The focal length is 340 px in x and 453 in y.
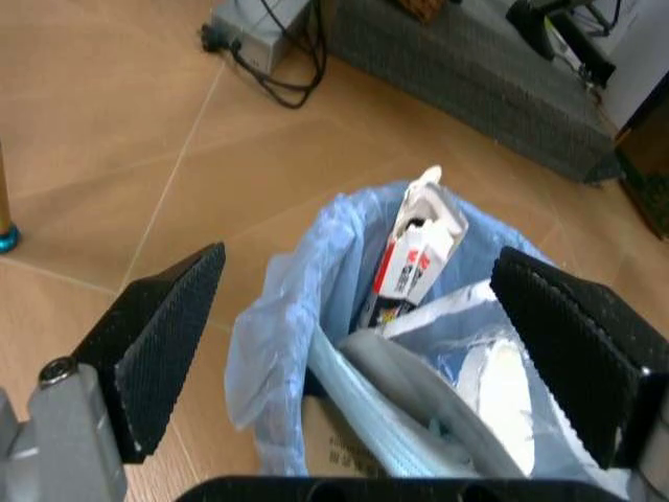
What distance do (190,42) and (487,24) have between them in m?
0.82

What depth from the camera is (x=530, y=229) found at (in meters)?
0.75

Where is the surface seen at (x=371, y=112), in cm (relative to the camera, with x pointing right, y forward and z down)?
(8.9, 75.3, -23.2)

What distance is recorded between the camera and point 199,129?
55.6cm

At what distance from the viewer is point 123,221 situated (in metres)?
0.43

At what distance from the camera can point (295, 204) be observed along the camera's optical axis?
546 millimetres

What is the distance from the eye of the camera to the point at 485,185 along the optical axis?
2.505 feet

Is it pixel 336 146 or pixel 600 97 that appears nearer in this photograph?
pixel 336 146

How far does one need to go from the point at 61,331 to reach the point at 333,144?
0.47 metres

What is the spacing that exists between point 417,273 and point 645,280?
35.96 inches

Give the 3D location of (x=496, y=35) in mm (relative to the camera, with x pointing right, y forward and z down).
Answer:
(473, 967, -467)

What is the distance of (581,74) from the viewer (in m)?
1.16

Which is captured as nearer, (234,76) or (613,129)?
(234,76)

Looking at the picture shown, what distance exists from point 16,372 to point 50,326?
4.1 centimetres

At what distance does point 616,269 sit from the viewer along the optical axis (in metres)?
0.78

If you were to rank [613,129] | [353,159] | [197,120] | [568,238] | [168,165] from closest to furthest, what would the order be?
[168,165]
[197,120]
[353,159]
[568,238]
[613,129]

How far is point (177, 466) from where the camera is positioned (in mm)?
333

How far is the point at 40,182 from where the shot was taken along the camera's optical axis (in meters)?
0.42

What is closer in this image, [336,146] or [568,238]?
[336,146]

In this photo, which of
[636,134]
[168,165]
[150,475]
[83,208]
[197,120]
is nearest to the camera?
[150,475]

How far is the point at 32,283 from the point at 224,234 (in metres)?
0.21

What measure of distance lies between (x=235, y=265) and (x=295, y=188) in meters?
0.15

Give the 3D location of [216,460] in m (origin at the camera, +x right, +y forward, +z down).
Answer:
(-0.118, 0.346, 0.161)
